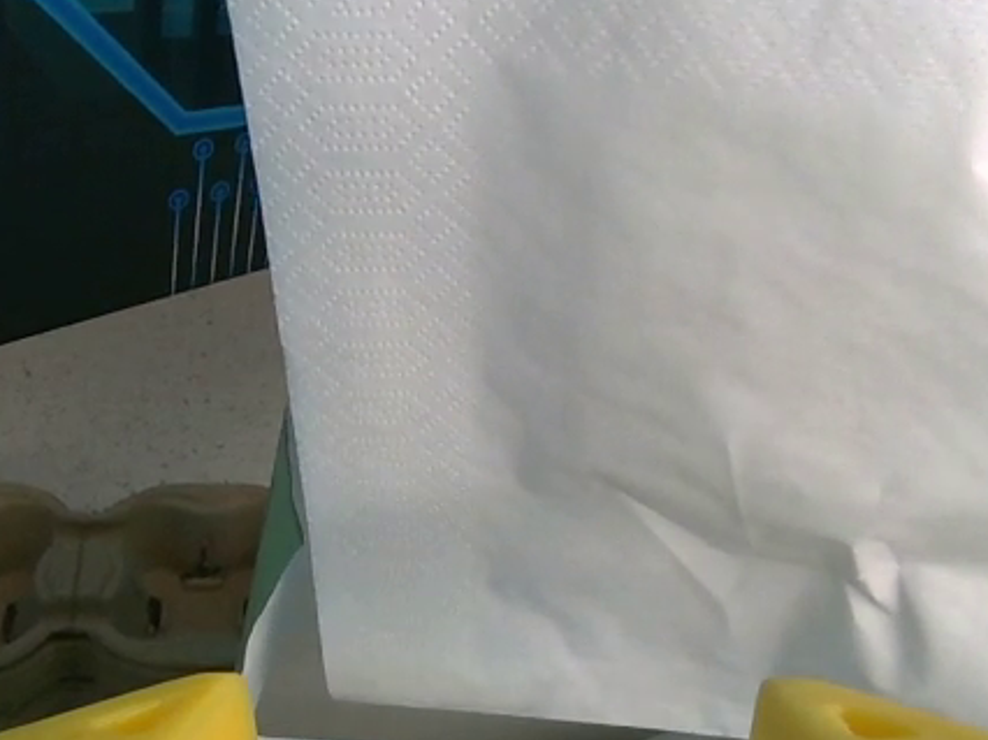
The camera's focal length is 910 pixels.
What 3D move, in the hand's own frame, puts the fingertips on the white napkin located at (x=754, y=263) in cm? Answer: 4.0 centimeters to the right, 2.5 centimeters up, 7.3 centimeters forward.
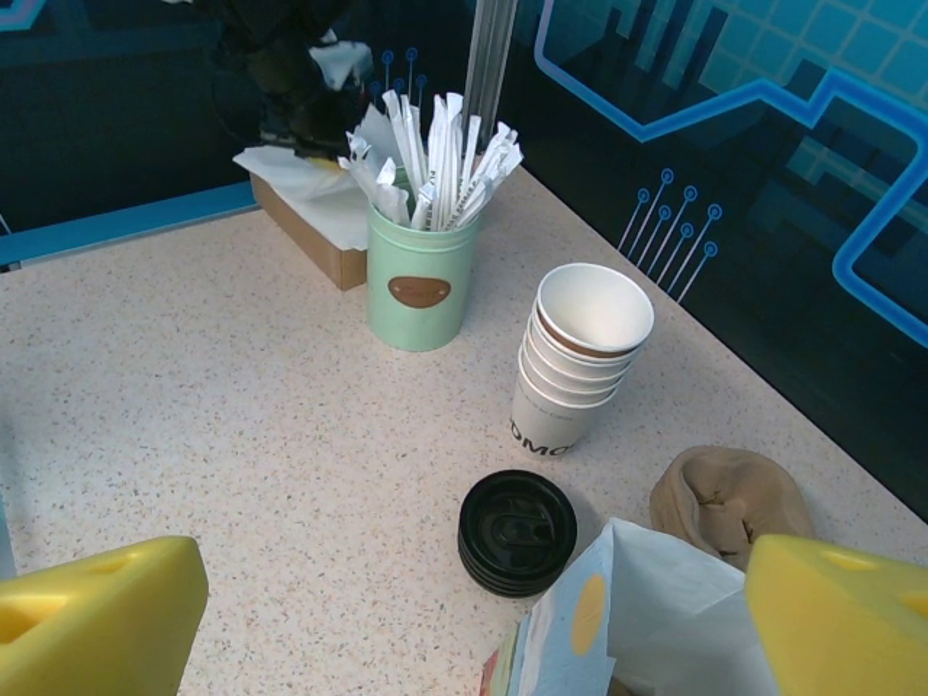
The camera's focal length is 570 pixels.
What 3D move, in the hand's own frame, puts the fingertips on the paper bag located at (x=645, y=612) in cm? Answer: 7.9 centimeters to the right, 14.5 centimeters down, 10.8 centimeters forward.
